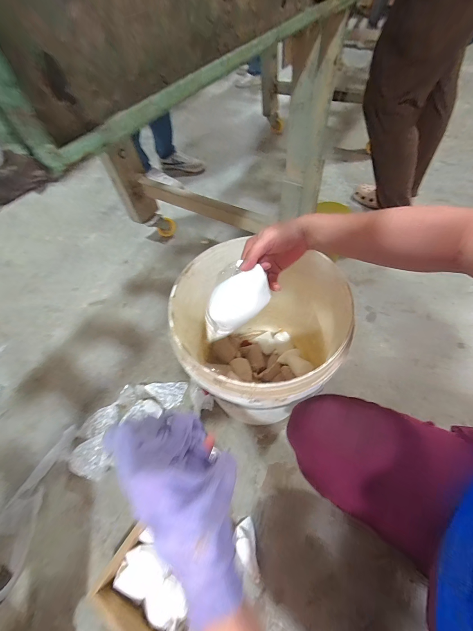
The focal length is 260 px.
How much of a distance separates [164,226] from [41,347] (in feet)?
1.998

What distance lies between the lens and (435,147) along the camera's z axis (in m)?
0.901

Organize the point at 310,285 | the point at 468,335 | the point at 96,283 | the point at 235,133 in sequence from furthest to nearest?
the point at 235,133, the point at 96,283, the point at 468,335, the point at 310,285

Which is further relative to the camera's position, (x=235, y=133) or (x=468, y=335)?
(x=235, y=133)

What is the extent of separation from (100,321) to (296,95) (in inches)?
31.91

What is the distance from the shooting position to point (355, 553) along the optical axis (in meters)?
0.518

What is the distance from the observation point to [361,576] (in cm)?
49.7

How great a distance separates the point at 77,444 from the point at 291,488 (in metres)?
0.538

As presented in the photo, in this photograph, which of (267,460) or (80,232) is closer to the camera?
(267,460)

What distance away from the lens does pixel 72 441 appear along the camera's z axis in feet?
2.181

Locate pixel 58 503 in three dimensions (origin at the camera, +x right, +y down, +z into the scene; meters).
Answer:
(-0.413, 0.437, 0.603)

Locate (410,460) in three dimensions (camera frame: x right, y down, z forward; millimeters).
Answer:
(235, 196, 351)

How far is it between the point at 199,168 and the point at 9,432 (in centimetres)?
132.0

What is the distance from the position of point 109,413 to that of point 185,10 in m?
0.766

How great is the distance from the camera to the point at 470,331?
0.763m

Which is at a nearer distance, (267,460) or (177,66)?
(177,66)

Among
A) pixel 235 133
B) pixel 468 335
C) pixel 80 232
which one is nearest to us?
pixel 468 335

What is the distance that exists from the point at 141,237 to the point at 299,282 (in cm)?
79.3

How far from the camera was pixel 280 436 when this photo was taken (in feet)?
2.114

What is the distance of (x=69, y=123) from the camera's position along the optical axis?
0.626 ft

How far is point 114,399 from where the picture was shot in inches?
28.55

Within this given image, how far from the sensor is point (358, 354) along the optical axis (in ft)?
2.404

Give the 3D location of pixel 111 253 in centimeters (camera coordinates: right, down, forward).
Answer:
(-50.5, -25.2, 105.0)
